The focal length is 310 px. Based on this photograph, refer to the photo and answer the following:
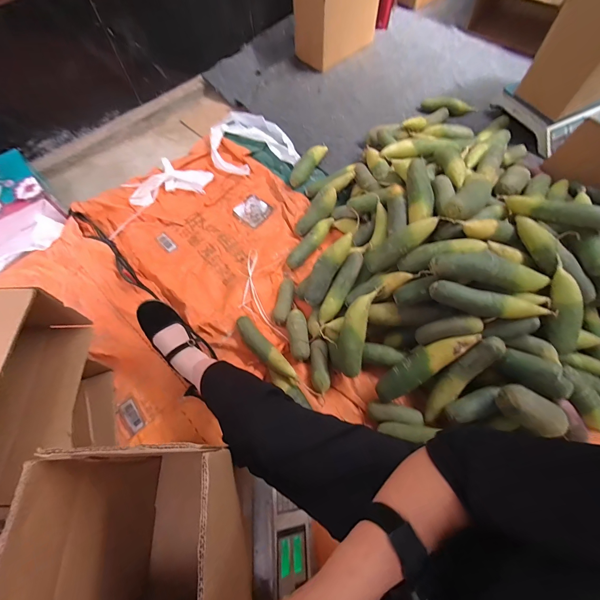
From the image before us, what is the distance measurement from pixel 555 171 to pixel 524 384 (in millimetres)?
1039

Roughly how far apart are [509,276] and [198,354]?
0.73 metres

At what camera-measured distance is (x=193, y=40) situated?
1.76 meters

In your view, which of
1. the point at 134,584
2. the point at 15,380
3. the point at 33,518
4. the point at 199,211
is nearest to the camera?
the point at 33,518

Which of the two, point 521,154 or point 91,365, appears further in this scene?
point 521,154

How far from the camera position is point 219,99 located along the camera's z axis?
139.2 cm

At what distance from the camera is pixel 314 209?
3.426 feet

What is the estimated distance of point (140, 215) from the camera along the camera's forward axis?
3.591 feet

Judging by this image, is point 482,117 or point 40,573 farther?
point 482,117

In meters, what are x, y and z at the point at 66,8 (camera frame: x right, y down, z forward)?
(-0.967, -1.205, 1.285)

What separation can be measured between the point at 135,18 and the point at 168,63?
0.23 meters

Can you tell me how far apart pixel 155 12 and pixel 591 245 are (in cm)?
218.0

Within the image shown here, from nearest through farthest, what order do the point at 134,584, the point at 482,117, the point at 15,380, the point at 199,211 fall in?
the point at 134,584
the point at 15,380
the point at 199,211
the point at 482,117

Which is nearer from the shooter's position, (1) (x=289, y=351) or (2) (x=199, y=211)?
(1) (x=289, y=351)

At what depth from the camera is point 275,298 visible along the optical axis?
92.9 centimetres

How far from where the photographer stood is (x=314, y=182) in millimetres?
1116

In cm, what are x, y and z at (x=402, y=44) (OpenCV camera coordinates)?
(51.5, -128.9, 156.3)

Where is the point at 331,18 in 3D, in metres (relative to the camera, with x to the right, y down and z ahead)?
(0.147, -1.317, 1.450)

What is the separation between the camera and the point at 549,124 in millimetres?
1118

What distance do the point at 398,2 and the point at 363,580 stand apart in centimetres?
245.4

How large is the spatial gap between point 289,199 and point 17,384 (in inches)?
35.02

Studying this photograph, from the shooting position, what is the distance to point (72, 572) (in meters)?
0.38

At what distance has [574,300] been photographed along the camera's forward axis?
2.269ft
